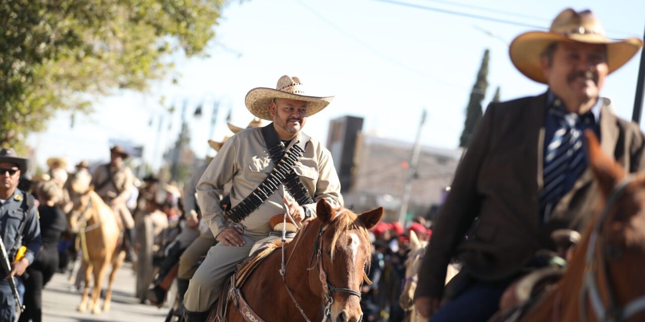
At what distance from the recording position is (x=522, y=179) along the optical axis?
3834 mm

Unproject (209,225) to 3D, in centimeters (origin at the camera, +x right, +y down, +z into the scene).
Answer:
(-99, 57, 746)

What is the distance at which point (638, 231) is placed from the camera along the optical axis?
2789mm

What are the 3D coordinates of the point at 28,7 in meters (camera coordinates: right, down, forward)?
(-5.64, -2.95, 16.25)

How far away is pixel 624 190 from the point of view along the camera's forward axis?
2.88 m

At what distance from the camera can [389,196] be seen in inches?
2756

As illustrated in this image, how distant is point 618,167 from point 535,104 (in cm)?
105

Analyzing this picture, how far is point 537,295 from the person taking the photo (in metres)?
3.59

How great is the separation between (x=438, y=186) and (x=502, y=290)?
69940 millimetres

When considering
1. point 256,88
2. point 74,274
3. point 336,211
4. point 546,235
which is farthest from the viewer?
point 74,274

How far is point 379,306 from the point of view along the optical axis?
55.3 ft

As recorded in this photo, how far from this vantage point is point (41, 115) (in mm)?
34594

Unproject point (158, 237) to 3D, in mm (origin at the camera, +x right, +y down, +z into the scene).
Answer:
(-4411, 2066, 22750)

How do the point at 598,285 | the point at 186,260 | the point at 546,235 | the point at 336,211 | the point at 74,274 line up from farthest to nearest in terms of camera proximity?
the point at 74,274, the point at 186,260, the point at 336,211, the point at 546,235, the point at 598,285

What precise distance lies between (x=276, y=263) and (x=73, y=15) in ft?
41.4

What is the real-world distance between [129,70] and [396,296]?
47.4 ft

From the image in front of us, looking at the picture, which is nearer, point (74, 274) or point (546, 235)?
point (546, 235)

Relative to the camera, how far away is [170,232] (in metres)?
19.3

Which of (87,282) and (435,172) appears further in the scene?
(435,172)

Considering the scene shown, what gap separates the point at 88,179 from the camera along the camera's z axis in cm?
1786

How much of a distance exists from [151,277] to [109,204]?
185cm

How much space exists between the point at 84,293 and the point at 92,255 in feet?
2.75

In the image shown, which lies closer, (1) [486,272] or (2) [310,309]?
(1) [486,272]
